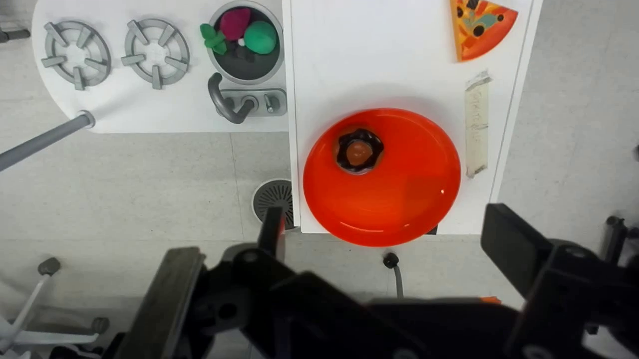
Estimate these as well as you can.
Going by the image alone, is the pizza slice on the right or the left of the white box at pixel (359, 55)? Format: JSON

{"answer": "right"}

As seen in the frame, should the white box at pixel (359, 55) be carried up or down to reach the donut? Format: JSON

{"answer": "down"}

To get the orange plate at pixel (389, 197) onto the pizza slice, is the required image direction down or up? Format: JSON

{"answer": "up"}

